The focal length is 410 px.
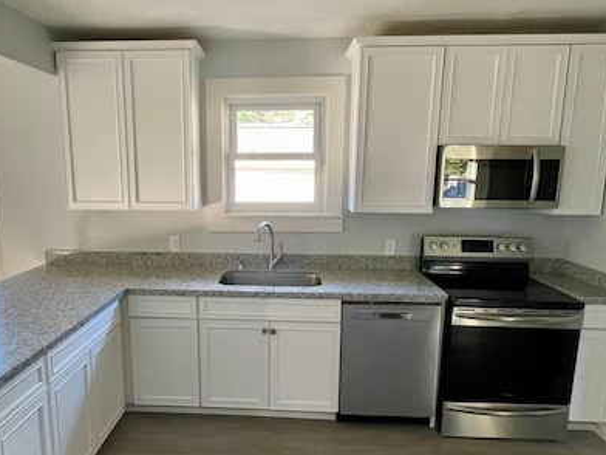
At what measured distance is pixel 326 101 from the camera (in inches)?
118

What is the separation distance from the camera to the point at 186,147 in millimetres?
2698

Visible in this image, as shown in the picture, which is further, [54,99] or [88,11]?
[54,99]

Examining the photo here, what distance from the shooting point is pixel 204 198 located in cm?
303

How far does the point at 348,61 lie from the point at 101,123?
5.70 ft

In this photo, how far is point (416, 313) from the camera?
2.57 m

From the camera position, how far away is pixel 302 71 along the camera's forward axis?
295cm

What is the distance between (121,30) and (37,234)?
1.62m

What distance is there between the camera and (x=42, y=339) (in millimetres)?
1643

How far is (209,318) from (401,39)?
208 centimetres

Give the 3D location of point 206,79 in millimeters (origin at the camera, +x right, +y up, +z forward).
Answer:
(-702, 1048, 2915)

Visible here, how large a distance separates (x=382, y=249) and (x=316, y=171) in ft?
2.50

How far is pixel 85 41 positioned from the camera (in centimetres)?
266

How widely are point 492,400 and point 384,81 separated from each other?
206 cm

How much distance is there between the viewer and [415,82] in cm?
268

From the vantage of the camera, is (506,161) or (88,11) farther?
(506,161)

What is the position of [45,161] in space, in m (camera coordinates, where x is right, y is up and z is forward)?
(-1.91, 0.48, 2.89)

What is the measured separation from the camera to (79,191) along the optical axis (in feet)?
8.89

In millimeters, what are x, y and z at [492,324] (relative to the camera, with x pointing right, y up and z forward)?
(1088, -568, 2532)

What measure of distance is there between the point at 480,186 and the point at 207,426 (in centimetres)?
232
